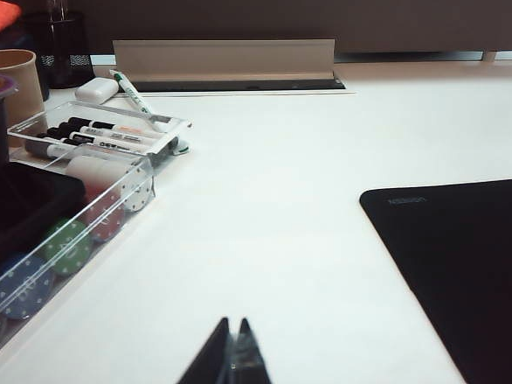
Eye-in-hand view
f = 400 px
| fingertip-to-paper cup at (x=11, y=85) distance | 29.5cm |
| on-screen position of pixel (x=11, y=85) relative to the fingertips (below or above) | above |
